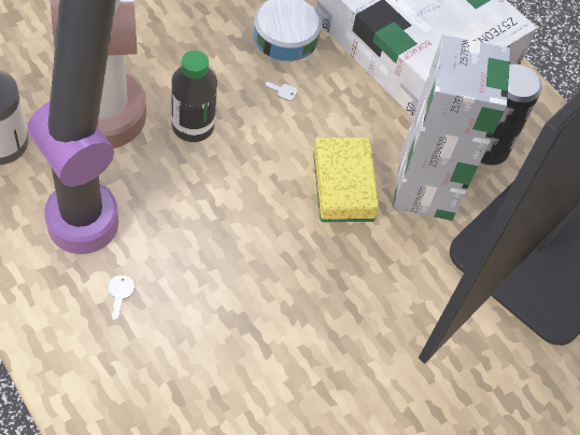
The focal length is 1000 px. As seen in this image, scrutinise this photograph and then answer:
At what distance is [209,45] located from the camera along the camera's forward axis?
125.7 centimetres

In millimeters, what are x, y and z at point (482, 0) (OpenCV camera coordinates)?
(241, -271, 1245)

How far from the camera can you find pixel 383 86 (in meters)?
1.247

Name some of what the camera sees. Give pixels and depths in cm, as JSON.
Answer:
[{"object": "can", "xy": [286, 28], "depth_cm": 123.8}, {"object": "box", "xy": [452, 126], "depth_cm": 101.1}, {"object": "key", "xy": [283, 90], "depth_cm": 122.8}, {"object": "monitor", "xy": [579, 165], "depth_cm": 79.0}]

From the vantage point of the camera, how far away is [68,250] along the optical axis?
108.1 cm

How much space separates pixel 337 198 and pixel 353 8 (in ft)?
0.836

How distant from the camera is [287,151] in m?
1.186

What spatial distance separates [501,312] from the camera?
110.5 cm

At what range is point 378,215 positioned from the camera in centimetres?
115.3

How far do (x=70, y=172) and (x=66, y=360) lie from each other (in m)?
0.206

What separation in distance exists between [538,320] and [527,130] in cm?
26.3

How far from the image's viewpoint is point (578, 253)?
1.143 metres

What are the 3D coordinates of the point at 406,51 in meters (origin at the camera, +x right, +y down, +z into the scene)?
(0.139, -0.199, 1.190)

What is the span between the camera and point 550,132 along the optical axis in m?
0.601
